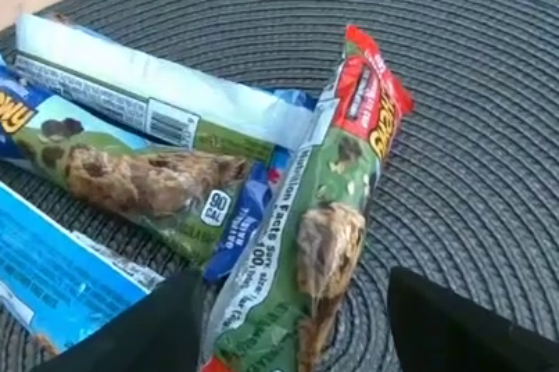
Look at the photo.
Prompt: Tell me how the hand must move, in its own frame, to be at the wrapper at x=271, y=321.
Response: You'd move 0.2in to the left, 0.4in down and 0.1in back.

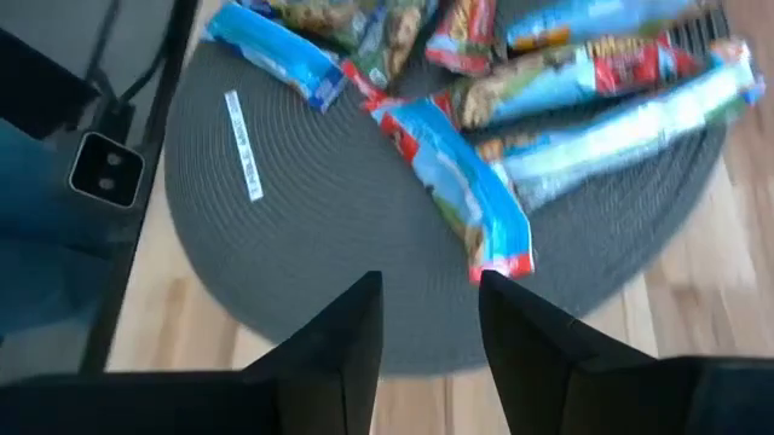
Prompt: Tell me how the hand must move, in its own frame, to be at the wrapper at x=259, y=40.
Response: You'd move 4.2in to the left, 3.0in up and 8.3in forward.

